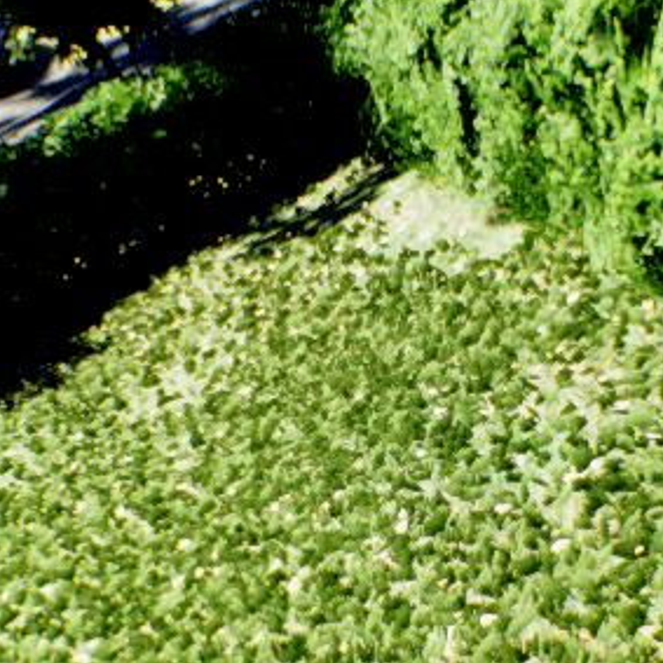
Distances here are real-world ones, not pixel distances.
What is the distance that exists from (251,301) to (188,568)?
3193 mm

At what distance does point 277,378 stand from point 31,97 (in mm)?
22819

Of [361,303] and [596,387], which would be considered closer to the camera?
[596,387]

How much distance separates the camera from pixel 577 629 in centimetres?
236

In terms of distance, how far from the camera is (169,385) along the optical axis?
20.0ft

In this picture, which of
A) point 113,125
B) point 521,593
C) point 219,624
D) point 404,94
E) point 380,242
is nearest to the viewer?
point 521,593

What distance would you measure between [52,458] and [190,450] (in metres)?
1.40

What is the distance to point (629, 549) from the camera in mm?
2425

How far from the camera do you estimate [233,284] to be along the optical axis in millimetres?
7428

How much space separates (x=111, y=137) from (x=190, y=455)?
5.29 m

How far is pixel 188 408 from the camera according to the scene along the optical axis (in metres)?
5.44

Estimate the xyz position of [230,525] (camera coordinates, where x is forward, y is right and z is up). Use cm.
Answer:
(386, -51, -103)

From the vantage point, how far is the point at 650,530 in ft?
8.34

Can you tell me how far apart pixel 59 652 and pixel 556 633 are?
99.3 inches

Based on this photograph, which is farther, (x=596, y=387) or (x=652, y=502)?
(x=596, y=387)

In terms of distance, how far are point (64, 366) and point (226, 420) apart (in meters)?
3.19

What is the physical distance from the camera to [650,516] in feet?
8.64

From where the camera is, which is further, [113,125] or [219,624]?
[113,125]

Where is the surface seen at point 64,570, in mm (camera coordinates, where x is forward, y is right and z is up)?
(4245, -1486, -1366)

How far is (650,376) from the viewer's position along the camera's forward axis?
3.33 meters

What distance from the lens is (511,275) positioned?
15.9 feet

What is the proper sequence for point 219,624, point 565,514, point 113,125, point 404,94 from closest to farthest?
point 565,514, point 219,624, point 404,94, point 113,125

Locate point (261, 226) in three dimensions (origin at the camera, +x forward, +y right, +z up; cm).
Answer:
(861, -72, 109)
